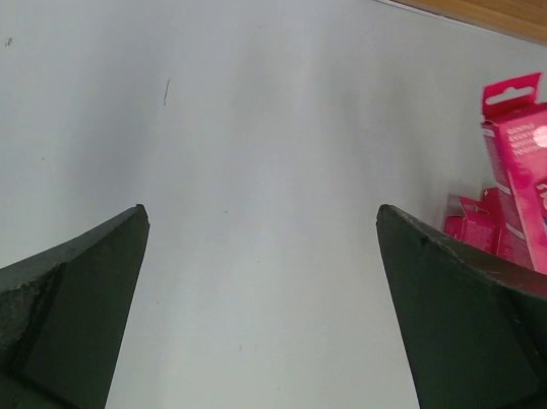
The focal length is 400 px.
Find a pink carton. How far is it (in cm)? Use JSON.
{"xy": [473, 226], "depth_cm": 39.1}
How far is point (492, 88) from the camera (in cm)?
25.8
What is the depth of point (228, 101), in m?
0.379
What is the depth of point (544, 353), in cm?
6.2
